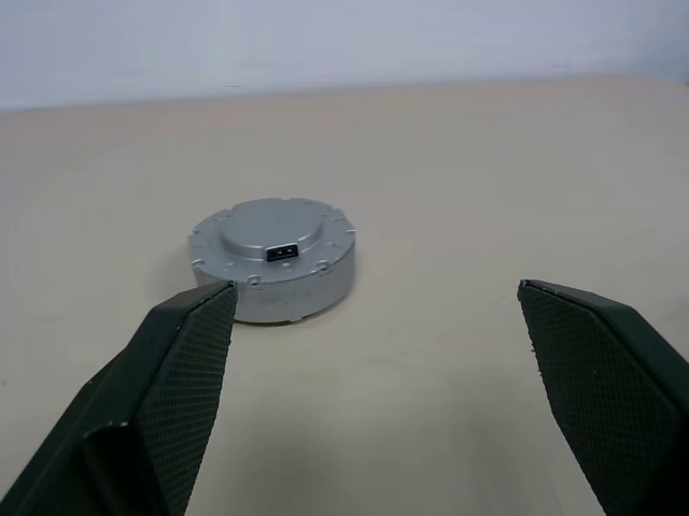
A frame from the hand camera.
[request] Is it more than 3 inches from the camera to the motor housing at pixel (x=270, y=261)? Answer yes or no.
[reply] Yes
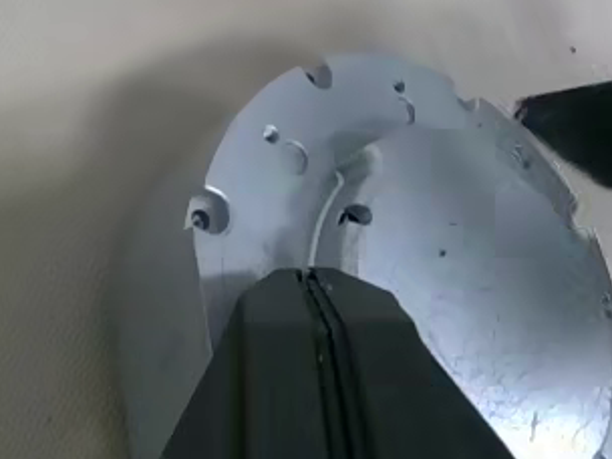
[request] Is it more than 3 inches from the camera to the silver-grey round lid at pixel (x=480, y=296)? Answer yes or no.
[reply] Yes
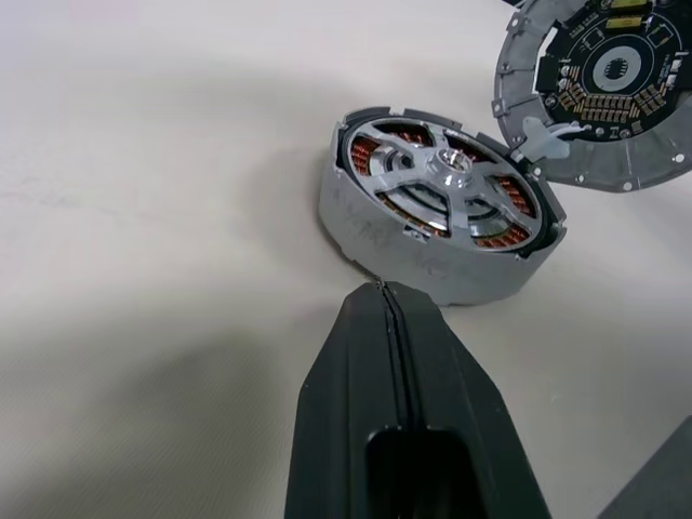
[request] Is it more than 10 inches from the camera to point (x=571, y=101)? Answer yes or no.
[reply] No
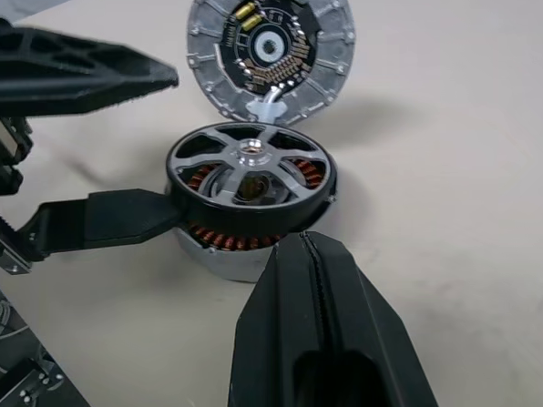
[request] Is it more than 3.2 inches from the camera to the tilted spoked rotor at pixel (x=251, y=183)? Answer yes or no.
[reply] Yes
